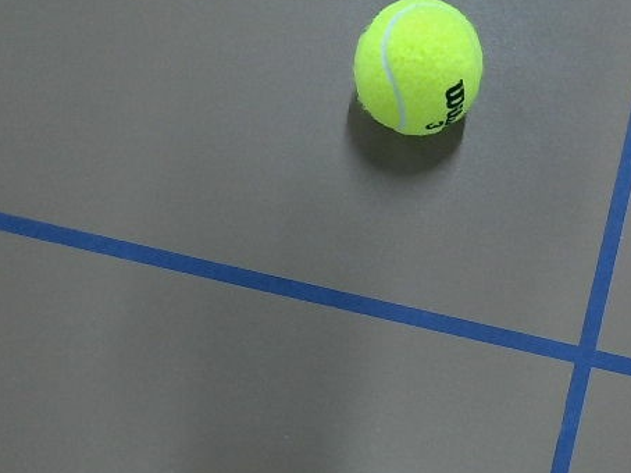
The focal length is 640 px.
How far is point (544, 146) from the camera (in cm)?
37.7
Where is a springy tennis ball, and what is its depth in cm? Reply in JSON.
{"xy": [419, 52], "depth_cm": 31.5}
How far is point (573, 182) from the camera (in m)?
0.377
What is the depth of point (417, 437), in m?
0.369
